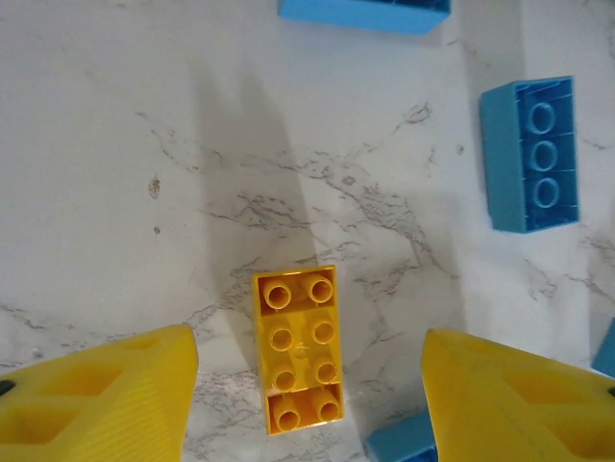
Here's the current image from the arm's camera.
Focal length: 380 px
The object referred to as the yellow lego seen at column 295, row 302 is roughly 2.4 inches long.
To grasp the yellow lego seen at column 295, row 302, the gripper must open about 1.2 inches.
